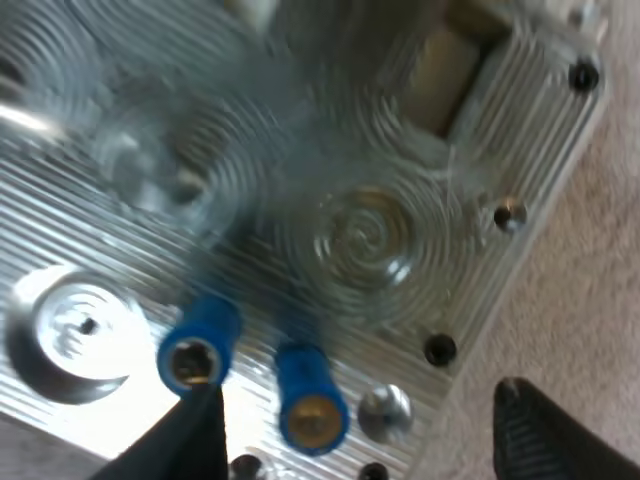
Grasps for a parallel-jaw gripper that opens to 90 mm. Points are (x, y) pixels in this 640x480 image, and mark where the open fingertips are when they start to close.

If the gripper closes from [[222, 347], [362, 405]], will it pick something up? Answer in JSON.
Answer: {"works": false, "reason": "blocked"}

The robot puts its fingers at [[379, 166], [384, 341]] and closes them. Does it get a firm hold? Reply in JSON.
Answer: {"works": false, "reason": "misses"}

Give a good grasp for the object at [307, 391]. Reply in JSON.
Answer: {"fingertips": [[293, 451], [318, 312]]}

